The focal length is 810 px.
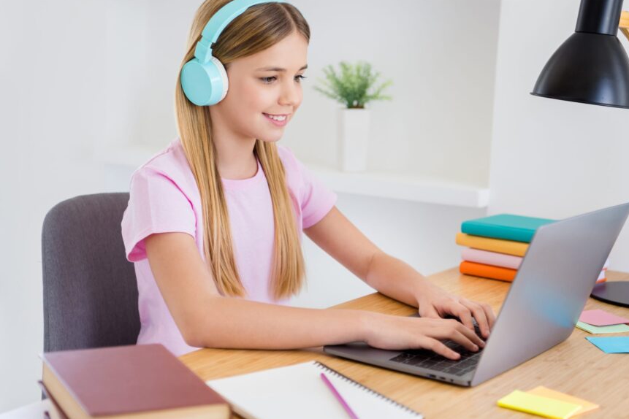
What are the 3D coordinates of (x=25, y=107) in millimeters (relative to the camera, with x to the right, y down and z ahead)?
(-937, -330, 2627)

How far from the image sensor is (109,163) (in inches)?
98.6

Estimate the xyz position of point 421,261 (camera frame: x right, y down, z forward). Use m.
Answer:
(0.29, 0.14, 2.18)

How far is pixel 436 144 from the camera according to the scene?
2.16 metres

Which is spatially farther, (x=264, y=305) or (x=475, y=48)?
(x=475, y=48)

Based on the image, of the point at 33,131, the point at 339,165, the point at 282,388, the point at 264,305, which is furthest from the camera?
the point at 33,131

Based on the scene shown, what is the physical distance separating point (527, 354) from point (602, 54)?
57cm

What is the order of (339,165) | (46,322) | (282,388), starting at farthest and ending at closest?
(339,165) → (46,322) → (282,388)

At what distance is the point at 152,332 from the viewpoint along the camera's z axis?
4.77 feet

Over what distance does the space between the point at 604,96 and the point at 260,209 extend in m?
0.65

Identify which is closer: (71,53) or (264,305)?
(264,305)

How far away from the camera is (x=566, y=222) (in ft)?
3.27

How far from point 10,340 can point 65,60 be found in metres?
0.96

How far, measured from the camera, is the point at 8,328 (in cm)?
273

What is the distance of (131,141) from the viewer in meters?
2.61

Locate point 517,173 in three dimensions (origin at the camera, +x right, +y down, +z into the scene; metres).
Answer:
(0.47, -0.08, 1.87)

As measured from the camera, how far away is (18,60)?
2.61m

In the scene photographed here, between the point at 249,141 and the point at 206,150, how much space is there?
97 mm

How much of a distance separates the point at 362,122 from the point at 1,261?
139 centimetres

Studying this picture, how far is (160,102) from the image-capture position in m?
2.61

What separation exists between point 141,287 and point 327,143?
39.0 inches

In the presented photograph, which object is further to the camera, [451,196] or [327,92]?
[327,92]

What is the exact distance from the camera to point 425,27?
2126mm
